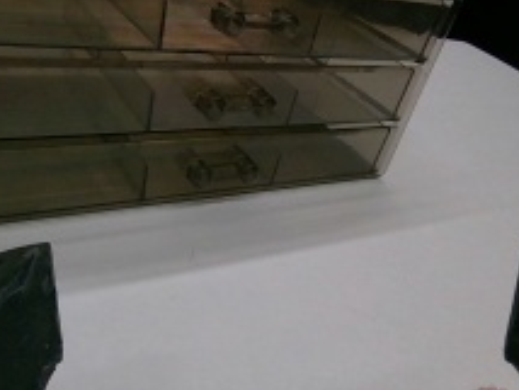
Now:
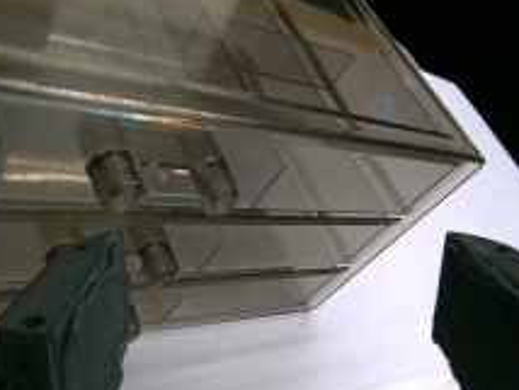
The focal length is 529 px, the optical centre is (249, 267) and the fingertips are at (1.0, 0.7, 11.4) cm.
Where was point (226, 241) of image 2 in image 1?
[301, 93]
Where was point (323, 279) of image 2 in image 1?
[381, 138]
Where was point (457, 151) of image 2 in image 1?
out of view
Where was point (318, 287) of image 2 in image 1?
[379, 149]
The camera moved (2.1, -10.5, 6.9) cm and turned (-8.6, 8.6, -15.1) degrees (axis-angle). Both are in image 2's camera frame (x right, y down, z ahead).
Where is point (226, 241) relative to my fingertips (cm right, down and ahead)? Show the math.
Same point in image 1: (301, 93)
Lens distortion: small
Corrected for the turn = (301, 93) rotated by (8.6, -8.6, 15.1) degrees = (279, 13)
Shift in y = 13 − 241 = -228 px
Pixels from centre = 13 − 267 = -254 px
Depth = (focal length × move down − pixels from centre × move ahead) ÷ shift = (529 × (-10.5) − (-254) × 6.9) ÷ (-228) = (-5554.5 − (-1752.6)) ÷ (-228) = -3801.9 ÷ (-228) = 16.7 cm
Right of the camera = (x − centre x) × depth ÷ focal length = (226 − 249) × 16.7 ÷ 529 = -0.7 cm
Down from the camera = (y − centre y) × depth ÷ focal length = (241 − 267) × 16.7 ÷ 529 = -0.8 cm
From the fingertips = (right, down, depth) − fingertips = (-0.7, -0.8, 16.7) − (1.0, 0.7, 11.4) = (-1.7, -1.5, 5.3) cm
Would closing now pinch that exact spot? no
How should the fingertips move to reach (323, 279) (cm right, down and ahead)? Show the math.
Same point in image 1: (381, 138)
Lens distortion: small
Corrected for the turn = (381, 138) rotated by (8.6, -8.6, 15.1) degrees = (343, 86)
Shift in y = 86 − 279 = -193 px
Pixels from centre = 86 − 267 = -181 px
Depth = (focal length × move down − pixels from centre × move ahead) ÷ shift = (529 × (-10.5) − (-181) × 6.9) ÷ (-193) = (-5554.5 − (-1248.9)) ÷ (-193) = -4305.6 ÷ (-193) = 22.3 cm
Right of the camera = (x − centre x) × depth ÷ focal length = (323 − 249) × 22.3 ÷ 529 = 3.1 cm
Down from the camera = (y − centre y) × depth ÷ focal length = (279 − 267) × 22.3 ÷ 529 = 0.5 cm
From the fingertips = (right, down, depth) − fingertips = (3.1, 0.5, 22.3) − (1.0, 0.7, 11.4) = (2.1, -0.2, 10.9) cm
Would closing now pinch that exact spot? no
